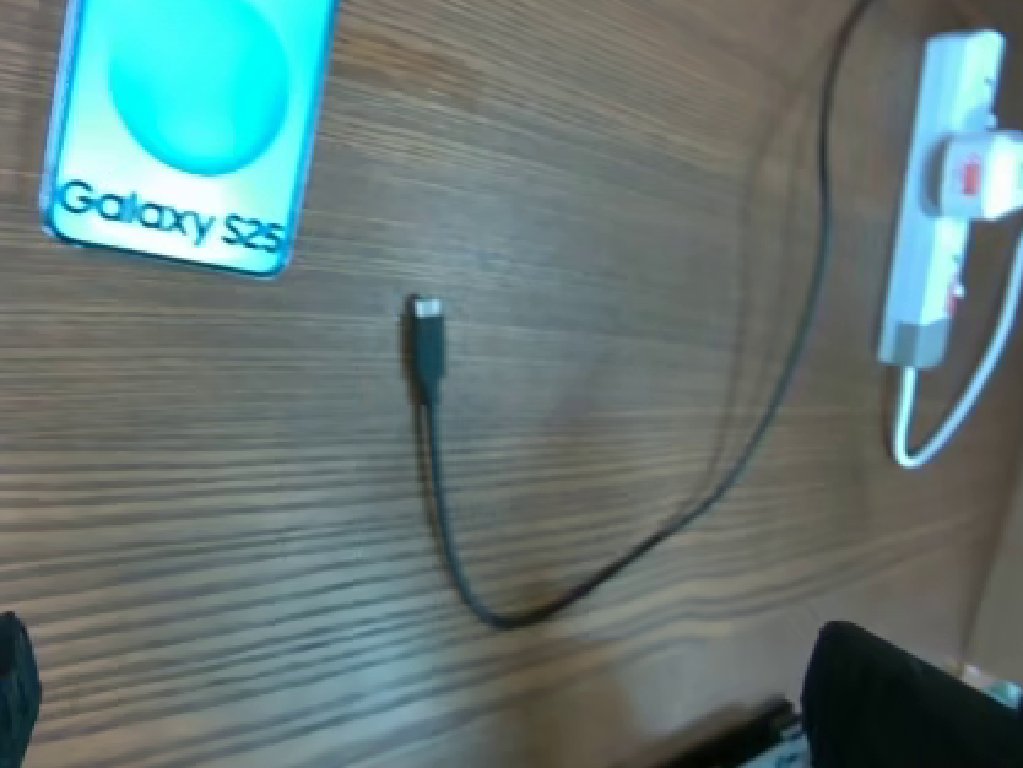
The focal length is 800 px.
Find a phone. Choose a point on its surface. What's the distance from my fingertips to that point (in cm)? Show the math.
Where the fingertips would meet: at (424, 659), depth ≈ 9.5 cm
Phone: at (199, 11), depth ≈ 21.2 cm
Forward = object depth − fingertip depth = 21.2 − 9.5 = 11.7 cm
Right of the fingertips ≈ -6.1 cm
Down from the fingertips ≈ -13.2 cm
Total distance = √(forward² + right² + down²) = √(11.7² + (-6.1)² + (-13.2)²) = 18.7 cm
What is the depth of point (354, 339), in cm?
27.6
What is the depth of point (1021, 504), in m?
0.782
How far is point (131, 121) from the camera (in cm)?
20.9
